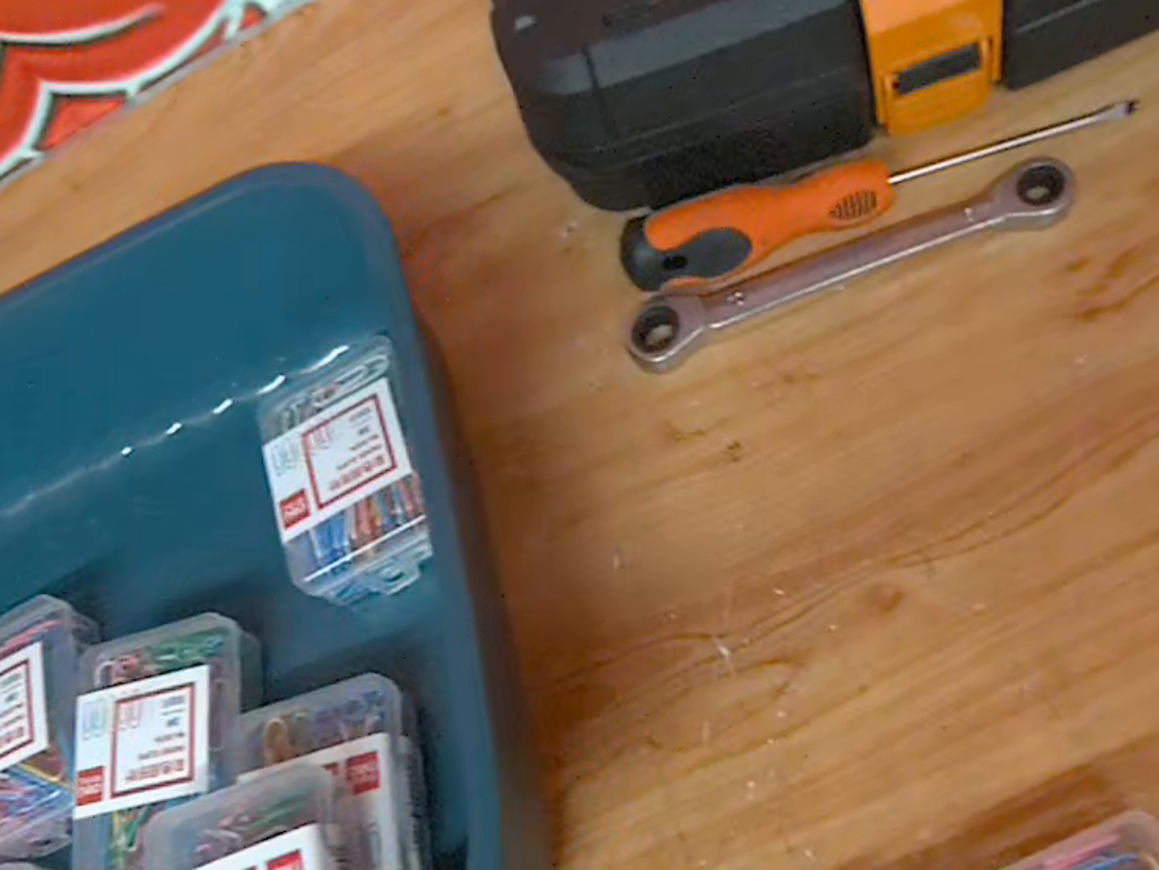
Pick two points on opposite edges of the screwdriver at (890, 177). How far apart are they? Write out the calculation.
Physical size ≈ 15.8 cm
Edges: (624, 264), (1131, 99)
Size in pixels = √((1131 − 624)² + (264 − 99)²) = 533 px
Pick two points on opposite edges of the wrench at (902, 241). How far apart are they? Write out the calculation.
Physical size ≈ 14.1 cm
Edges: (627, 346), (1075, 176)
Size in pixels = √((1075 − 627)² + (346 − 176)²) = 479 px
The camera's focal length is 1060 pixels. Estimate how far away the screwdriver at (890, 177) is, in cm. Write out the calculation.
Depth = focal length × physical size ÷ size in pixels = 1060 × 15.8 ÷ 533 = 31.4 cm
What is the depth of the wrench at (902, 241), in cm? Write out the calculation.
Depth = focal length × physical size ÷ size in pixels = 1060 × 14.1 ÷ 479 = 31.2 cm
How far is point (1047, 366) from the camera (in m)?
0.30
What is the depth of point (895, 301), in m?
0.32
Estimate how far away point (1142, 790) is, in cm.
25.4
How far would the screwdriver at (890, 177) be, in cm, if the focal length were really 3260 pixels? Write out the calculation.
Depth = focal length × physical size ÷ size in pixels = 3260 × 15.8 ÷ 533 = 96.6 cm
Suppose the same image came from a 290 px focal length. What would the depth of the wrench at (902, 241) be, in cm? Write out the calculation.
Depth = focal length × physical size ÷ size in pixels = 290 × 14.1 ÷ 479 = 8.5 cm
